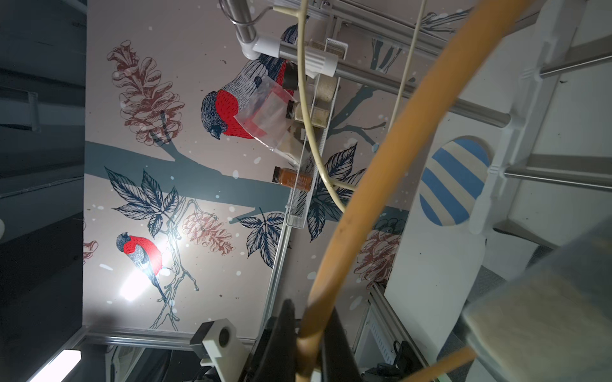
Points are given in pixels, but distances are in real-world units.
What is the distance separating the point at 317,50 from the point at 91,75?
2.044ft

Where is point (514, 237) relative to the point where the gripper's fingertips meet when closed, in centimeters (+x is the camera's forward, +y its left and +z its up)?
(26.8, -35.2, -2.6)

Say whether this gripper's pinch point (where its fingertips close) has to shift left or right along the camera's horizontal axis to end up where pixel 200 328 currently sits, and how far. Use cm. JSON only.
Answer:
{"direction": "left", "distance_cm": 14.6}

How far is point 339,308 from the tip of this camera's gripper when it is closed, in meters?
0.804

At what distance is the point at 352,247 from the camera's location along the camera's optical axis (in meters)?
0.071

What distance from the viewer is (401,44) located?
0.609 metres

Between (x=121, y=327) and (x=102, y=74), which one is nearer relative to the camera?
(x=102, y=74)

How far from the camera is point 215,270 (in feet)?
2.330

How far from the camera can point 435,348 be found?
489 mm

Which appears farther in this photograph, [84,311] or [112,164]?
[84,311]

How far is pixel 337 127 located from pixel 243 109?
0.898ft

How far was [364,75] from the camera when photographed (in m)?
0.321

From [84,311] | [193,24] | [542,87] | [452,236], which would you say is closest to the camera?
[542,87]

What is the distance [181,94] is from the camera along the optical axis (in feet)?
1.913

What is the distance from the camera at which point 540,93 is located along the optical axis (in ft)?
1.167

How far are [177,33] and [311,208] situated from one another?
57.5 centimetres

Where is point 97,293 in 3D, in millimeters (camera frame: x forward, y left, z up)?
(677, 663, -308)

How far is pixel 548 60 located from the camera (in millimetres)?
348

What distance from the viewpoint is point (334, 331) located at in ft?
0.243

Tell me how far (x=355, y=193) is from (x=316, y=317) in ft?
0.146

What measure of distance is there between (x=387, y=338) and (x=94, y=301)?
92.5 centimetres

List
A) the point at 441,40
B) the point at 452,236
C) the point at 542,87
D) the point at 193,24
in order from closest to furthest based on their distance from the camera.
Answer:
1. the point at 542,87
2. the point at 452,236
3. the point at 193,24
4. the point at 441,40

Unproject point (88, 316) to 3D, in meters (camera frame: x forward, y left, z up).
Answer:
(0.690, 0.704, -0.385)

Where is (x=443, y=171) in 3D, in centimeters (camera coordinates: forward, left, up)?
(55.5, -35.4, 4.3)

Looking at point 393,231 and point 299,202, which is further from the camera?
point 393,231

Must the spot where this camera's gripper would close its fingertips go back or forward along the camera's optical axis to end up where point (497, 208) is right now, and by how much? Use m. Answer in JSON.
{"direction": "forward", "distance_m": 0.295}

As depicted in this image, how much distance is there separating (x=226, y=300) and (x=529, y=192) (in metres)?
0.836
